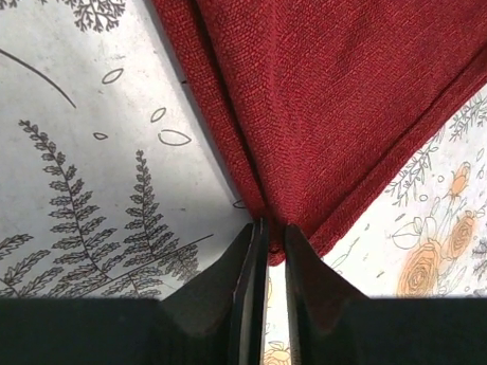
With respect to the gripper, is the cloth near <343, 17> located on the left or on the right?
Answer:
Right
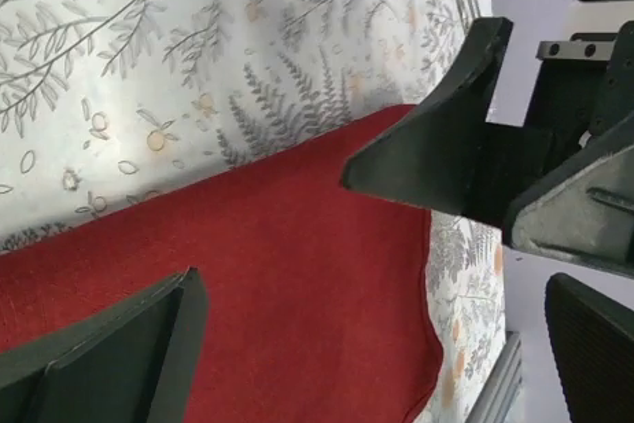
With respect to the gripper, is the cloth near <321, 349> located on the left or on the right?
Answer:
Left
